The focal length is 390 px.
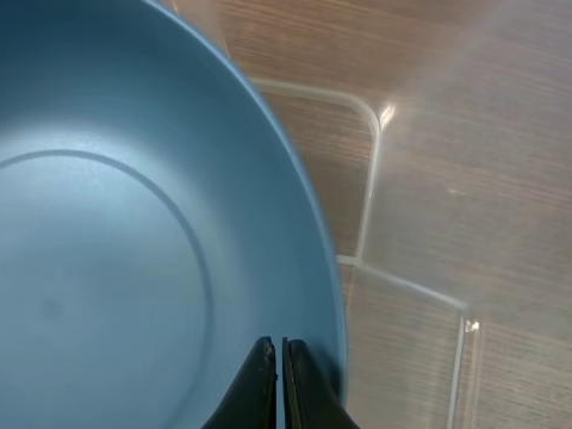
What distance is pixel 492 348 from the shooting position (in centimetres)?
16.9

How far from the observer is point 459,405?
16.6cm

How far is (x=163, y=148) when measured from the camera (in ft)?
0.43

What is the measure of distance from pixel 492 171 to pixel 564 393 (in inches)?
4.04

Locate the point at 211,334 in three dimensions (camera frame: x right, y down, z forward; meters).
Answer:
(-0.026, 0.041, 0.133)

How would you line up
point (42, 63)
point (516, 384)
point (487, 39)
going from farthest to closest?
point (487, 39) → point (516, 384) → point (42, 63)

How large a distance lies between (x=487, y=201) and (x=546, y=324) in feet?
0.20

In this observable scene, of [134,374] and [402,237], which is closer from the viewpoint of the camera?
[134,374]

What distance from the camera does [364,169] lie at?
0.590 feet

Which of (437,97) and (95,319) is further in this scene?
(437,97)

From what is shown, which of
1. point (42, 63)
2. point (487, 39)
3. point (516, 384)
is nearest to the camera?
point (42, 63)

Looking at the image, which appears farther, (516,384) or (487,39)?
(487,39)

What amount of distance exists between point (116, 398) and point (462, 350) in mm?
141

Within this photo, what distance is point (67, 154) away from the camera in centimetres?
13.5

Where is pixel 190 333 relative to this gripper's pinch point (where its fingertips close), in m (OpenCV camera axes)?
(-0.034, 0.006, 0.039)

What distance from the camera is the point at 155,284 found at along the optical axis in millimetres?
134

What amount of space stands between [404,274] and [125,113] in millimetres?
131

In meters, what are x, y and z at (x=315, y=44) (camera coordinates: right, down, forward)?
(0.014, -0.083, 0.188)

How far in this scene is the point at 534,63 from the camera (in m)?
0.19

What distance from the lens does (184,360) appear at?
133 mm

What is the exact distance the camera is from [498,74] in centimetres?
18.6

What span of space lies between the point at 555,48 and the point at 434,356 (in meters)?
0.16

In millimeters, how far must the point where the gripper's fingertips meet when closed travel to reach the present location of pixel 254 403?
34

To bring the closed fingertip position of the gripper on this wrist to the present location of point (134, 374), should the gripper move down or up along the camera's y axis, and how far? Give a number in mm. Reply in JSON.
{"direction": "down", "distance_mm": 21}

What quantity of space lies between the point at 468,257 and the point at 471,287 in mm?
13

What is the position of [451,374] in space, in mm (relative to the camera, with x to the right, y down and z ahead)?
(72, 70, 168)

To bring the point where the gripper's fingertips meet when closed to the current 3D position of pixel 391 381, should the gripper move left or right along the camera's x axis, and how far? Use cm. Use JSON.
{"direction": "right", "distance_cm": 4.6}
